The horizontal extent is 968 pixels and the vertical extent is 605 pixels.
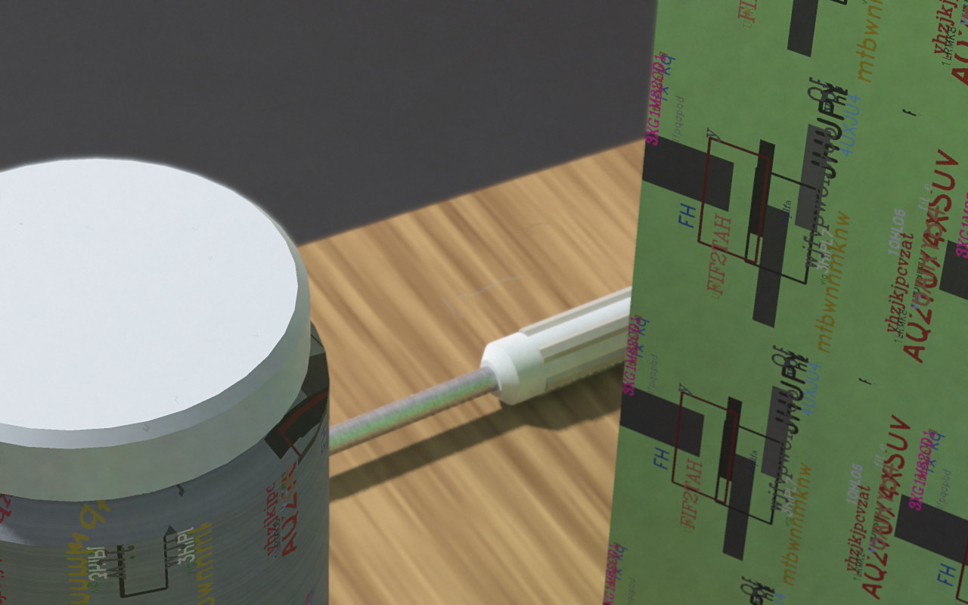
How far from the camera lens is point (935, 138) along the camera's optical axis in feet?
1.459

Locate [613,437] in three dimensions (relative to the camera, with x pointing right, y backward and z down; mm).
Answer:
(29, -626, 30)

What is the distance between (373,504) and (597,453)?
0.052 m

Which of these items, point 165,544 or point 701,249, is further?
point 701,249

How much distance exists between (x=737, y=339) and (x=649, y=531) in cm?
5.5

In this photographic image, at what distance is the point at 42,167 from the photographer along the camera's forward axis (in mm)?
478

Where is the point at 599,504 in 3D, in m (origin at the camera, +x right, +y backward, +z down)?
(0.025, -0.609, 0.044)

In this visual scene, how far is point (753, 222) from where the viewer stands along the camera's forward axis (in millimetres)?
474

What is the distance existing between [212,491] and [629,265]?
0.809 feet

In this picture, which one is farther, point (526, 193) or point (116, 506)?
point (526, 193)

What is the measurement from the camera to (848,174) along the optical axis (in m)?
0.458

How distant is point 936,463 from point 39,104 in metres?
1.485

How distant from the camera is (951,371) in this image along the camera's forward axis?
47.0cm

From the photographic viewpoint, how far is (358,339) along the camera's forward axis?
0.649 meters

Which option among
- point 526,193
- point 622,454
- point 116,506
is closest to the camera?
point 116,506

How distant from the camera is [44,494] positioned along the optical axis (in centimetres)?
43.3

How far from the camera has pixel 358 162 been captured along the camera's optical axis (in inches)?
73.71

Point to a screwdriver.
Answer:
(512, 368)
